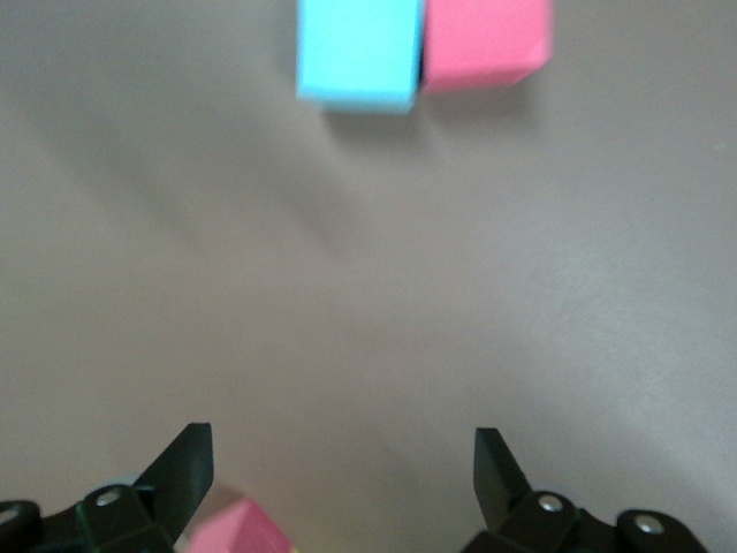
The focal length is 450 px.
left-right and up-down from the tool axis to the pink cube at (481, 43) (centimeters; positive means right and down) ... (6.5, -17.5)
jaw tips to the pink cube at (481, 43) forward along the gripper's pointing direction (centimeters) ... 7.2
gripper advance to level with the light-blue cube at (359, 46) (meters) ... 0.078
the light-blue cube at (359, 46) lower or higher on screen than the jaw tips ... higher
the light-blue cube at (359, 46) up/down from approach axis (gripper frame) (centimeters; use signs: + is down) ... -17.6
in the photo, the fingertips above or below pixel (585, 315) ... below
